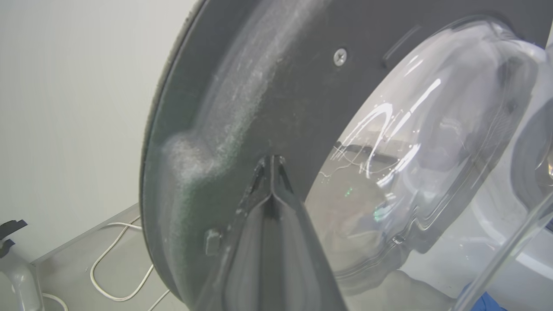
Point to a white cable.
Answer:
(92, 276)

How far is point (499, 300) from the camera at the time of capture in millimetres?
417

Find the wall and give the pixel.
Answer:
(65, 86)
